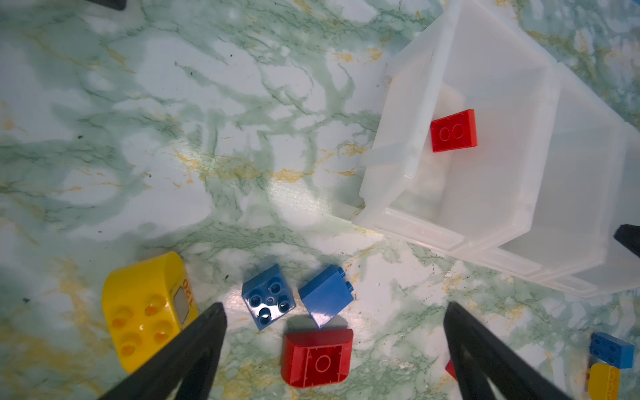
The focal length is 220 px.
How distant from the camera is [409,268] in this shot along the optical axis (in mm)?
242

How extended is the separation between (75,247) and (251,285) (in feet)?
0.387

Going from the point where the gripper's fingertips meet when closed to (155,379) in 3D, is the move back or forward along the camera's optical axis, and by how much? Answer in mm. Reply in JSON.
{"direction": "back", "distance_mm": 34}

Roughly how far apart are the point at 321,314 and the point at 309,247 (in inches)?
2.14

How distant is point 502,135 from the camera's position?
21.0 centimetres

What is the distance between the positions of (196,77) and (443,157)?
0.247 m

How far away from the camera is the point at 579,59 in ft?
1.119

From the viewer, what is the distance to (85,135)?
15.2cm

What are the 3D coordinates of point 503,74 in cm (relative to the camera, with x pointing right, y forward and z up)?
(16.1, 21.2, 9.9)

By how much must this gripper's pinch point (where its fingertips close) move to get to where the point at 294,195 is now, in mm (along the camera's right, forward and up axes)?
(-34, 106, 43)

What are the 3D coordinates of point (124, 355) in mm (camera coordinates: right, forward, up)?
(-121, 129, -91)

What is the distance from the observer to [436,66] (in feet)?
0.503

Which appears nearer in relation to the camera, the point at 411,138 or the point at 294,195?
the point at 411,138

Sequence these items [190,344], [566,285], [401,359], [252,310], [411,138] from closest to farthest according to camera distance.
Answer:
1. [190,344]
2. [411,138]
3. [252,310]
4. [401,359]
5. [566,285]

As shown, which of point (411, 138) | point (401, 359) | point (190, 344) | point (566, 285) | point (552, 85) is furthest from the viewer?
point (566, 285)

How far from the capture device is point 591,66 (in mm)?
352

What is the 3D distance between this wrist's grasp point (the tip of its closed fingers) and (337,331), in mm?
137

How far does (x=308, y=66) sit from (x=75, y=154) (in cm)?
17.9

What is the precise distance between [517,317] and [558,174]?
0.599 feet

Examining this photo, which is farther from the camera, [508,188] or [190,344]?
[508,188]

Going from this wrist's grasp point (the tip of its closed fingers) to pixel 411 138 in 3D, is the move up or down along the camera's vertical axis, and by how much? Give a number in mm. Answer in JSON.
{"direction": "up", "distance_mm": 80}

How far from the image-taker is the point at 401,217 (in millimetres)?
184

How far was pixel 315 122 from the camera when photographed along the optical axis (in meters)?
0.205

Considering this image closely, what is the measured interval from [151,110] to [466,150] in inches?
11.35

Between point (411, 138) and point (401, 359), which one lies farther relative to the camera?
point (401, 359)

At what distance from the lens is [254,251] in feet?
0.624

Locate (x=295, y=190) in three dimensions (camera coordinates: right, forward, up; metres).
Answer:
(-0.034, 0.200, -0.003)
